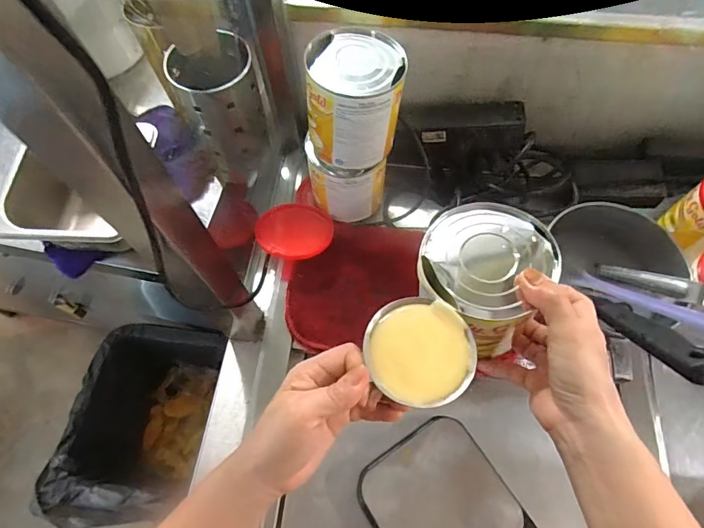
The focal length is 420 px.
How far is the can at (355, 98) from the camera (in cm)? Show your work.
Endpoints: (353, 28), (353, 170)
Physical size ≈ 15.0 cm
Apparent size = 170 − 28 = 142 px
Distance = focal length × physical size ÷ apparent size = 420 × 15.0 ÷ 142 = 44.4 cm
